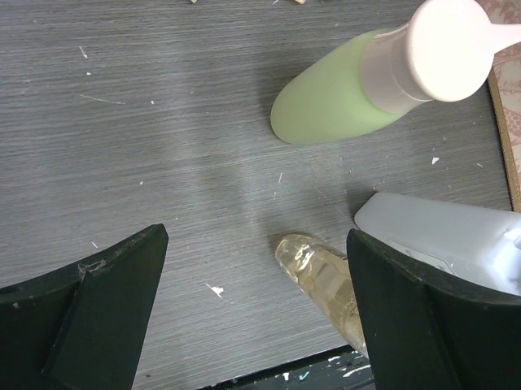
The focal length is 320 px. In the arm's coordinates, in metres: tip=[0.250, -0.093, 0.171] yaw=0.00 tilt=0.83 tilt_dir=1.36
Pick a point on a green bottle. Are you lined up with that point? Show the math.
Green bottle: at (384, 72)
Where the gripper would land if it went straight down: (218, 200)
Offset right in the image ≈ 0.065 m
Offset up in the image ≈ 0.079 m
Image right, in the arm's axes = (cos(yaw), sin(yaw)) = (cos(0.00), sin(0.00)) = (1.000, 0.000)
Image up, in the arm's axes = (-sin(yaw), cos(yaw)) = (0.000, 1.000)
Move = offset right × image right + offset up × image up = 0.065 × (1.000, 0.000) + 0.079 × (0.000, 1.000) = (0.065, 0.079) m
New position = tip + move = (0.250, -0.093) + (0.065, 0.079) = (0.315, -0.014) m
Length of the move = √(0.065² + 0.079²) = 0.102 m
Lined up (within 0.02 m)? 0.102 ≥ 0.02, so no
